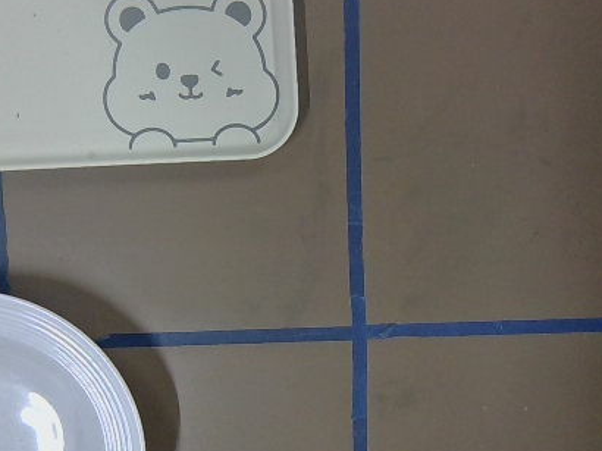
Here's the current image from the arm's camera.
How far apart, point to point, are point column 535, row 394 and point column 354, row 210 (cm)? -> roughly 18.4 centimeters
How far apart, point to point, are point column 72, row 329 and point column 504, row 193 (cm)? -> roughly 30.3 centimeters
How far apart, point to point, are point column 403, row 335 and point column 322, row 22 (cm)? -> roughly 21.9 centimeters
What's the depth to point column 354, row 210 (cm)? -> roughly 46.5 centimeters
please estimate depth for point column 535, row 394
Report lengths in cm. -> roughly 47.2 centimeters
the depth at point column 322, row 22 (cm)? -> roughly 45.6 centimeters
Looking at this photo, what's the depth of point column 504, row 193 (cm)? -> roughly 46.2 centimeters
Distance of point column 110, row 37 from the lens (cm)? -> roughly 45.9 centimeters
